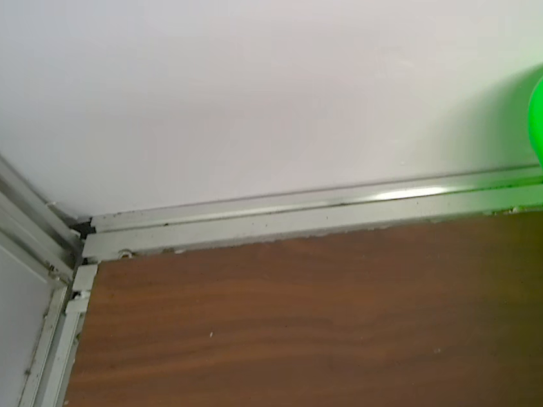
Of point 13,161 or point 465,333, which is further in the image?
point 13,161

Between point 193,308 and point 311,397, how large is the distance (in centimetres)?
11.4

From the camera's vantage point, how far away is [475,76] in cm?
28.4

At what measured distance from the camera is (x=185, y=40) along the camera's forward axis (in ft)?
0.93

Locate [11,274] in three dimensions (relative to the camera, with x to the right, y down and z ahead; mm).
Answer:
(-180, 48, 364)

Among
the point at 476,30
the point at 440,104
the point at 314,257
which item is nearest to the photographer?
the point at 476,30

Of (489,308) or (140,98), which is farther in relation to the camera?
(140,98)

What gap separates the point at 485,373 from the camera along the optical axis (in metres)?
0.26

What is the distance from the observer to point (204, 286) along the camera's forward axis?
1.173 feet

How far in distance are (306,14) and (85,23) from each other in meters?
0.13

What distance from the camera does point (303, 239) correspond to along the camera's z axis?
0.36 meters

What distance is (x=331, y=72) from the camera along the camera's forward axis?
294 millimetres

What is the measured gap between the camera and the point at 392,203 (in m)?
0.36

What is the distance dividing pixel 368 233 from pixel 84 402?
9.00 inches

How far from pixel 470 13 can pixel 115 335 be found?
0.33 meters

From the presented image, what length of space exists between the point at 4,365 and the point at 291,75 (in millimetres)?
272

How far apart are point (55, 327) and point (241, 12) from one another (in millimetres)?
264

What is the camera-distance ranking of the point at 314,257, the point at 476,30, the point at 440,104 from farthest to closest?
1. the point at 314,257
2. the point at 440,104
3. the point at 476,30

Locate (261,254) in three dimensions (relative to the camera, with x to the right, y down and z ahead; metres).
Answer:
(-0.005, 0.039, 0.361)

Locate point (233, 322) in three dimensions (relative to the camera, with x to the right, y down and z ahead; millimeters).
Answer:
(-24, 83, 333)

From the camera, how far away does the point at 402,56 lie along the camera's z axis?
27.9cm

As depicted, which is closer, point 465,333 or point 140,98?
point 465,333

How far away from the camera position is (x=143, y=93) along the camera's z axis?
1.040 ft
